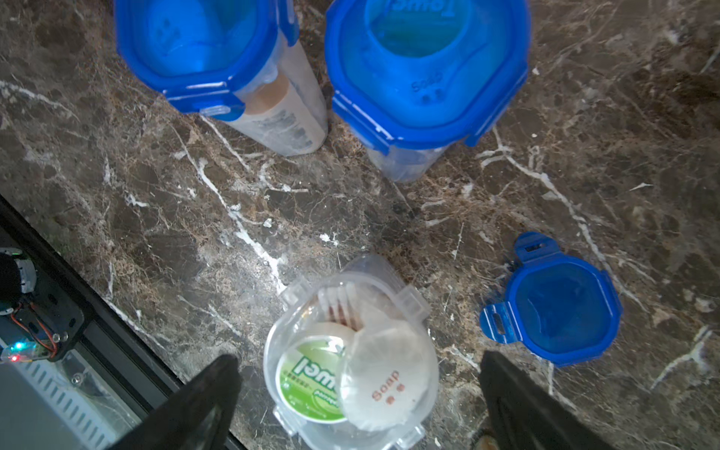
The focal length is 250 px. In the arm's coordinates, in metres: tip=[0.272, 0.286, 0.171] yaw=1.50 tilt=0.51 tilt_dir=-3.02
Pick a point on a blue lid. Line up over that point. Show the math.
Blue lid: pixel (428, 61)
Where the gripper would land: (363, 353)
Error right in the picture ≈ 0.027 m
Error up in the picture ≈ 0.115 m
Picture right, in the arm's axes = (cos(yaw), sin(yaw)) = (cos(1.50), sin(1.50)) = (0.071, 0.997)
Picture up, in the arm's axes = (-sin(yaw), cos(yaw)) = (-0.997, 0.071)
Move = error right × picture right + error up × picture up = 0.027 × (0.071, 0.997) + 0.115 × (-0.997, 0.071) = (-0.113, 0.035) m
Target = tip + move = (0.272, 0.286) + (-0.113, 0.035) = (0.159, 0.321) m
Length of the move = √((-0.113)² + 0.035²) = 0.118 m
Lined up to begin with (within 0.02 m)? 0.118 ≥ 0.02, so no
